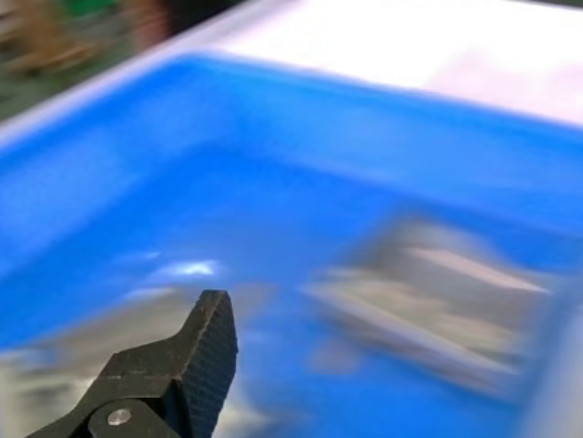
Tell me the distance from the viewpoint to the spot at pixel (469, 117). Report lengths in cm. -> ~40.5 cm
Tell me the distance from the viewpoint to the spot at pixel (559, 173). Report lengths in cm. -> ~37.9 cm
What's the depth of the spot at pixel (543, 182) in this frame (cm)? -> ~39.2 cm
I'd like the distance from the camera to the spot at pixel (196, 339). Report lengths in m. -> ~0.135 m
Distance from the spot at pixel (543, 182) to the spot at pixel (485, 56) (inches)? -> ~9.8 in
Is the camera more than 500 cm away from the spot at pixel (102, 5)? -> no
